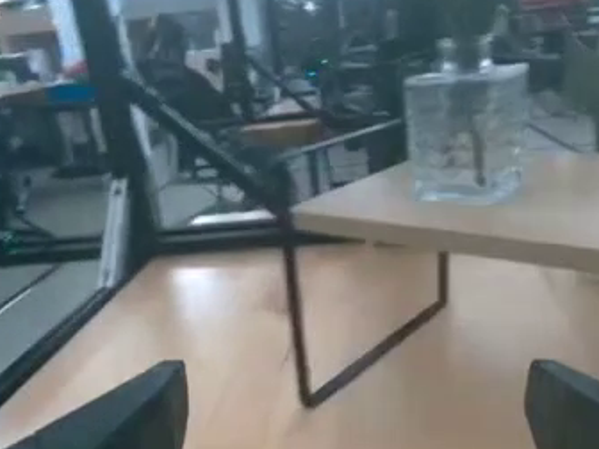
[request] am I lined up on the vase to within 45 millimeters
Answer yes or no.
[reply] No
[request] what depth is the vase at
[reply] 315 millimeters
